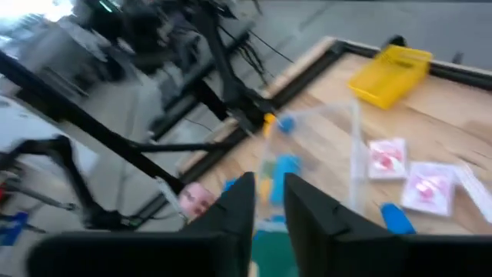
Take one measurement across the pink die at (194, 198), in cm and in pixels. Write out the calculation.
Physical size ≈ 8.3 cm
Edges: (183, 211), (205, 188)
Size in the image = √((205 - 183)² + (211 - 188)²) = 32 px
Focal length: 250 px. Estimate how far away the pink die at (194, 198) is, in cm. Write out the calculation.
Depth = focal length · physical size / size in the image = 250 · 8.3 / 32 = 64.8 cm
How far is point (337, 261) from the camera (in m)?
0.057
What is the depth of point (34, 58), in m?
4.290
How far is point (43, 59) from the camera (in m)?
4.368
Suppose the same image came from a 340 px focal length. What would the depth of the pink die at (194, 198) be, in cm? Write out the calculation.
Depth = focal length · physical size / size in the image = 340 · 8.3 / 32 = 88.2 cm
